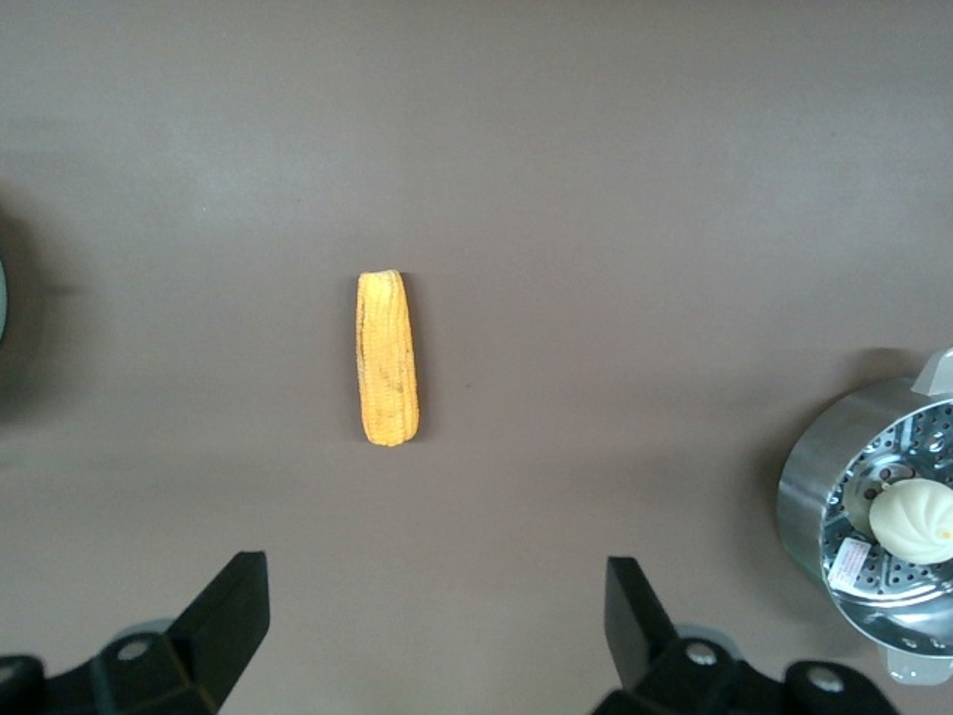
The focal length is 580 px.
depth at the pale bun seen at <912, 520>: 52 cm
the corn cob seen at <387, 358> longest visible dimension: 15 cm
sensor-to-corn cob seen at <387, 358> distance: 50 cm
